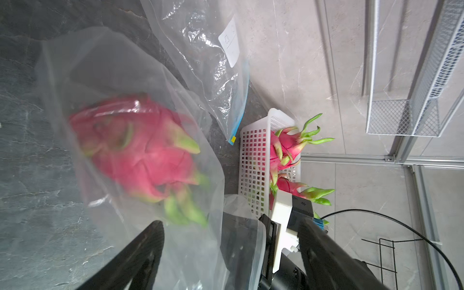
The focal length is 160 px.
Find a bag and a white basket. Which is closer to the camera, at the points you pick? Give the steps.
Bag: at (197, 33), depth ≈ 24.5 cm
White basket: at (255, 143), depth ≈ 40.3 cm
Depths: 24.5 < 40.3
Closer to the camera: bag
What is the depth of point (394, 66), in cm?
39.0
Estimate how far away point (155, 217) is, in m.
0.229
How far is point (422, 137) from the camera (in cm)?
56.2
